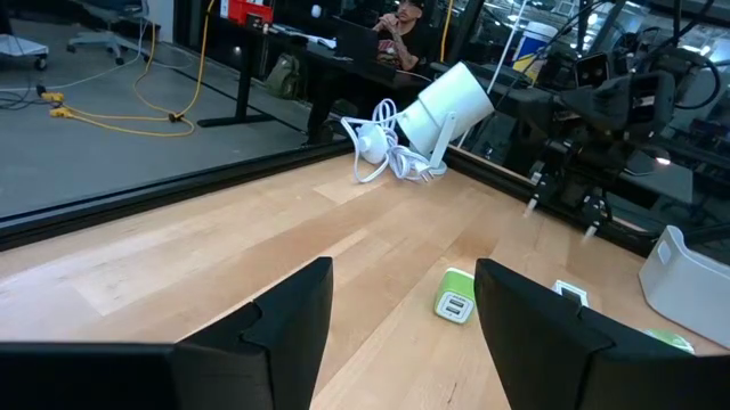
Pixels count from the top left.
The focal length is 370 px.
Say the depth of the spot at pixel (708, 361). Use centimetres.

approx. 4.0 centimetres

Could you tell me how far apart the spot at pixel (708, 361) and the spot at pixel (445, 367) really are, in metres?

approx. 0.276 metres

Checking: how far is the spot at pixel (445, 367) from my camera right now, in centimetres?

approx. 29.2 centimetres

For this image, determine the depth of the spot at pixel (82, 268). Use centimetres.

approx. 27.3 centimetres

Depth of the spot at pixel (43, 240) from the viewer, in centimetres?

approx. 28.6 centimetres

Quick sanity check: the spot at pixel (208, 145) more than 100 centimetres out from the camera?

yep

